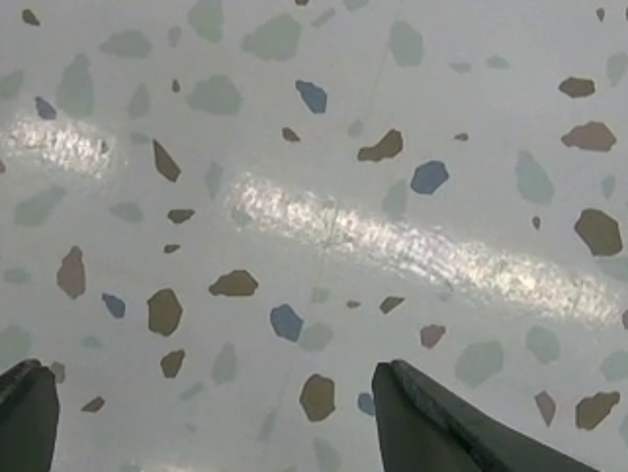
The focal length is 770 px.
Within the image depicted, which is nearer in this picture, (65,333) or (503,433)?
(503,433)

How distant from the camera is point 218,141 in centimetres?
31.3

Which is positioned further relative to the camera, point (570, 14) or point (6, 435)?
point (570, 14)

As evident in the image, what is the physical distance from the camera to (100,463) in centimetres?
30.3

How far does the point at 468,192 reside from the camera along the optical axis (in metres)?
0.320

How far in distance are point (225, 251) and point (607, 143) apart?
158 mm

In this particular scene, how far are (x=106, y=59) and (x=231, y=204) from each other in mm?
78

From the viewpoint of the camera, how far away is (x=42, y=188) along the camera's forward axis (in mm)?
306

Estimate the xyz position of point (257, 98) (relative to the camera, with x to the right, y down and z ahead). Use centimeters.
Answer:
(-2.4, -5.5, 31.5)

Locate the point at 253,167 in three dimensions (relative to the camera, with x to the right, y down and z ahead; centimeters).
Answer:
(-2.5, -2.7, 31.3)

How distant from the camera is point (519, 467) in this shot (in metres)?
0.094

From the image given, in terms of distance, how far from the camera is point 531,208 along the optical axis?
0.321m

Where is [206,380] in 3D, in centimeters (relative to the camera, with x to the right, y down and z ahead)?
(-4.4, 5.9, 30.8)

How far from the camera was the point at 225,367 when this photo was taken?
30.9 cm

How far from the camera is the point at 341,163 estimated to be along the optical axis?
1.038 feet

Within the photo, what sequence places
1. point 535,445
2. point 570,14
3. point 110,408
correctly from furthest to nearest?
point 570,14 → point 110,408 → point 535,445

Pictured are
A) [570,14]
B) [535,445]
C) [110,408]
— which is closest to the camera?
[535,445]

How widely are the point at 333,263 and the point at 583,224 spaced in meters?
0.101

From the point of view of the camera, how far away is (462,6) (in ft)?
1.059

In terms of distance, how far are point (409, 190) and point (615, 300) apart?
93 mm

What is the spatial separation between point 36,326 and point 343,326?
4.93 inches

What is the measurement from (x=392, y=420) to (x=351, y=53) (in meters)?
0.209

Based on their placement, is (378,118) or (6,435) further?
(378,118)
